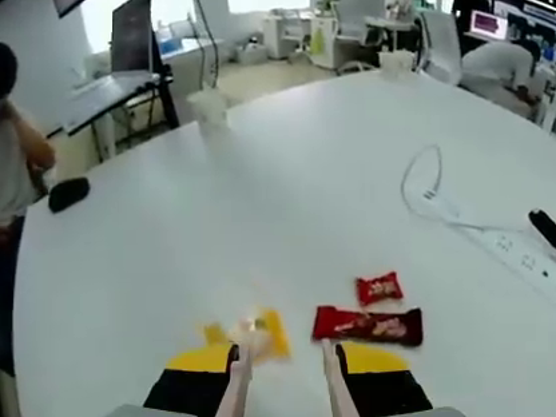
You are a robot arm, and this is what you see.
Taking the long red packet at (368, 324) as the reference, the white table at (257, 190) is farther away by 17 cm.
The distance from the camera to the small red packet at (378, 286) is 25 cm.
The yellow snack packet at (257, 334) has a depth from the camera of 22 cm.
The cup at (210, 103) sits 50 cm from the camera.
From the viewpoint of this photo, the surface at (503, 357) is 17 cm away.
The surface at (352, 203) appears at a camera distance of 35 cm.
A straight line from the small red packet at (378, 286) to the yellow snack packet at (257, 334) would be 12 cm long.
